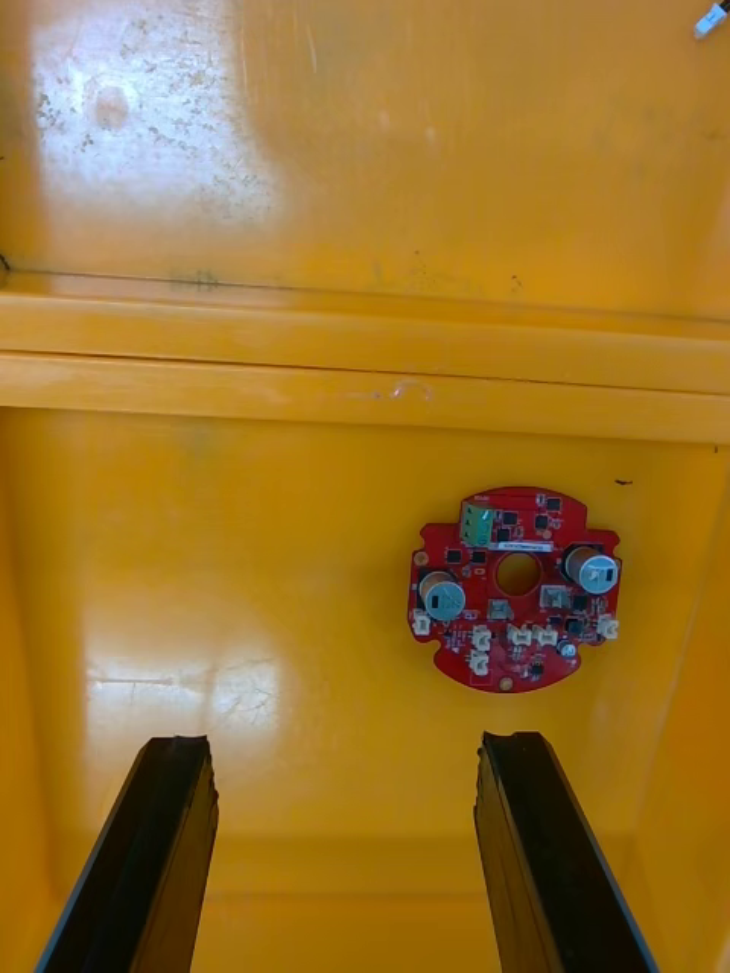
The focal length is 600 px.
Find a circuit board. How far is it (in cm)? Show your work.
Position in the image: (513, 589)
Edge pixels: (410, 584), (618, 595)
Apparent size = √((618 − 410)² + (595 − 584)²) = 208 px
Physical size ≈ 9.0 cm
Distance from the camera = focal length × physical size ÷ apparent size = 600 × 9.0 ÷ 208 = 26.0 cm
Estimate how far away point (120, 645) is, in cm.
26.2
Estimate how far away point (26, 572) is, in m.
0.249
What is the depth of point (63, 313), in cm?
15.8
